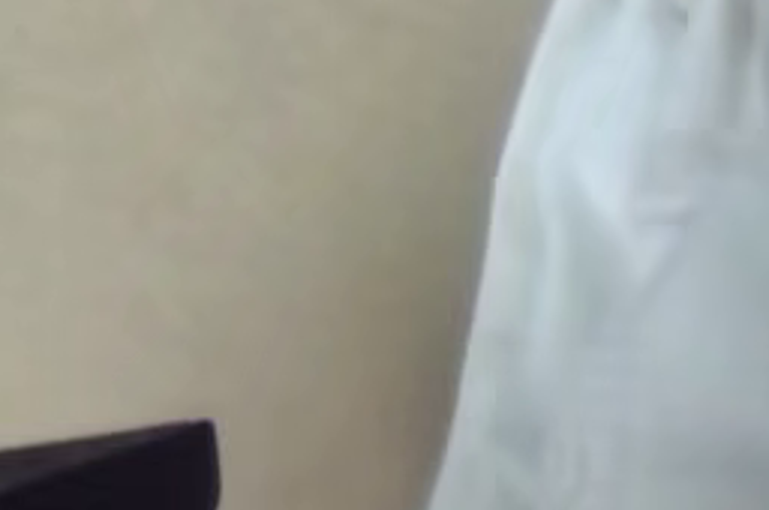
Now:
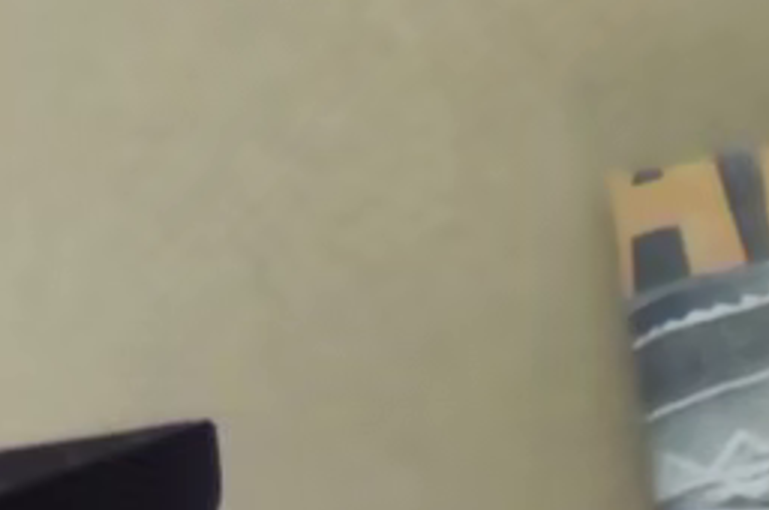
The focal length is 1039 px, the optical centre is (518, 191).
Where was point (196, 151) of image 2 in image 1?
out of view
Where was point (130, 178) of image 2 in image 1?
out of view
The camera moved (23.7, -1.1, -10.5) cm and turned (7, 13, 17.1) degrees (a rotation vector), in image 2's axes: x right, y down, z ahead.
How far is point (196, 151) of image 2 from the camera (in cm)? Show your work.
Match in image 1: out of view, so can't triangulate
Depth by eye ≈ 31.9 cm
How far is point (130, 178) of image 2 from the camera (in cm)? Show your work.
Match in image 1: out of view, so can't triangulate
Depth by eye ≈ 31.2 cm
